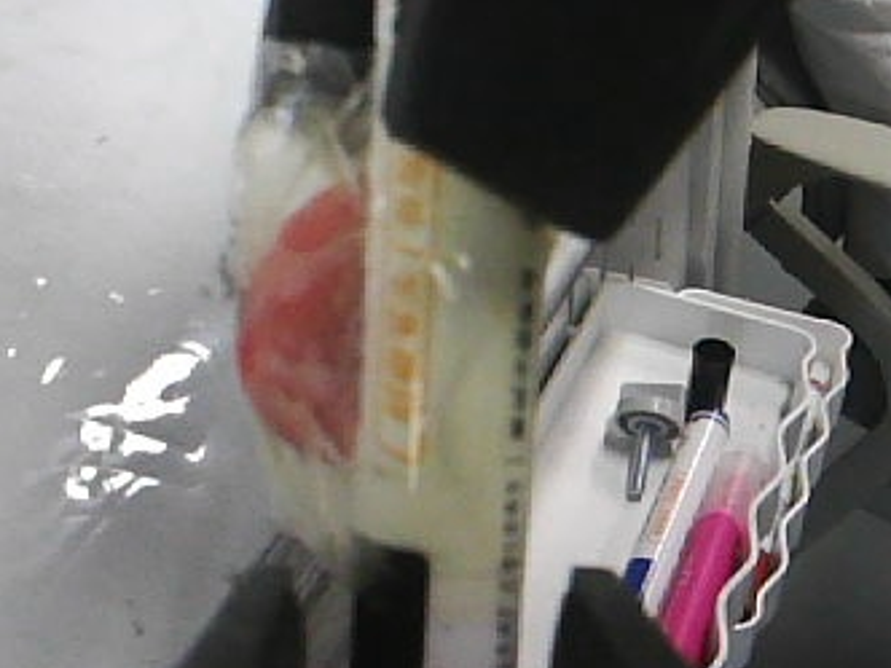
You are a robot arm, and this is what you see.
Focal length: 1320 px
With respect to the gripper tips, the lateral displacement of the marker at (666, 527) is 86 mm right.
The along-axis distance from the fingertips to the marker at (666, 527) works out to 294 mm.
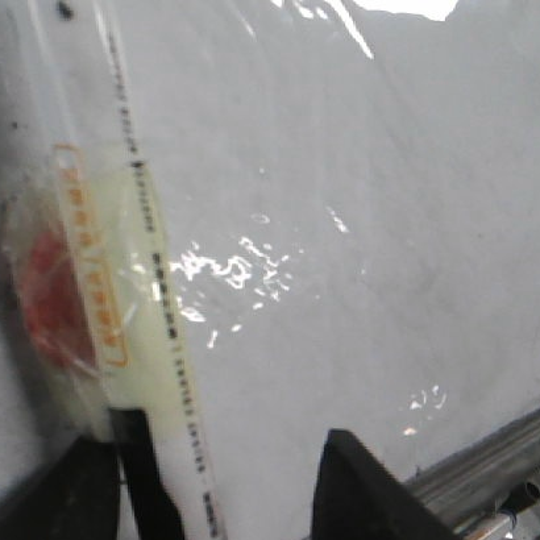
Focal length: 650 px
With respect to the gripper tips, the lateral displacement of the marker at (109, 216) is 16 mm left.
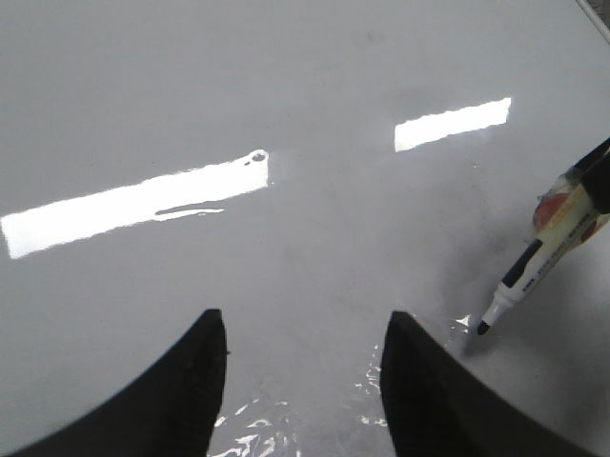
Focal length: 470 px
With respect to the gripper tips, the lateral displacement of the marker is 139 mm right.
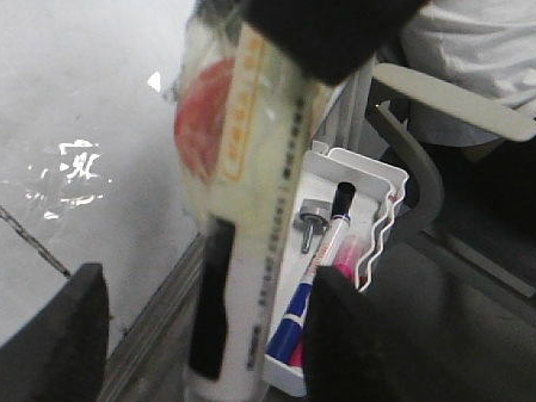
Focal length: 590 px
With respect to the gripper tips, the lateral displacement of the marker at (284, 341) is 56 mm right.
